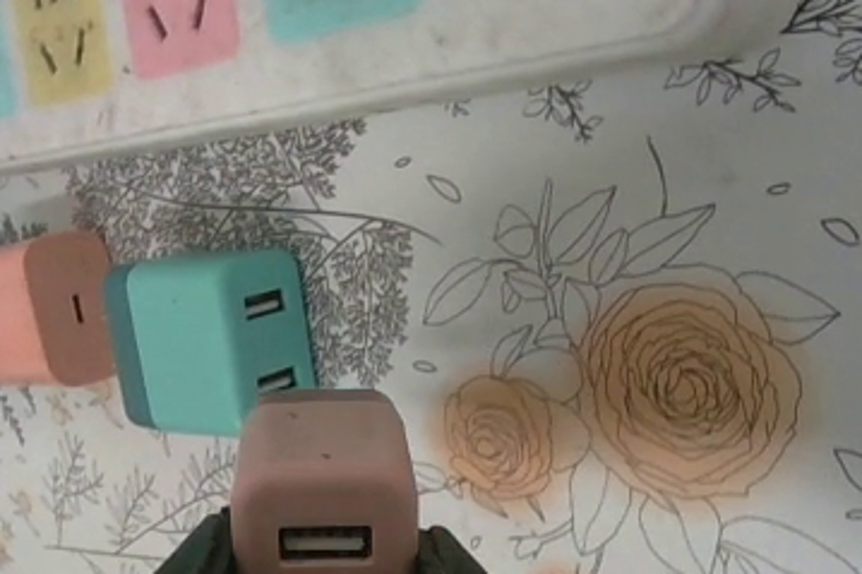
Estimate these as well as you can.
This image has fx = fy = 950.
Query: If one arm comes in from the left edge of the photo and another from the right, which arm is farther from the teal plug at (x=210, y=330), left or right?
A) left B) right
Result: B)
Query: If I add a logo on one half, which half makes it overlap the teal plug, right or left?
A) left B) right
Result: A)
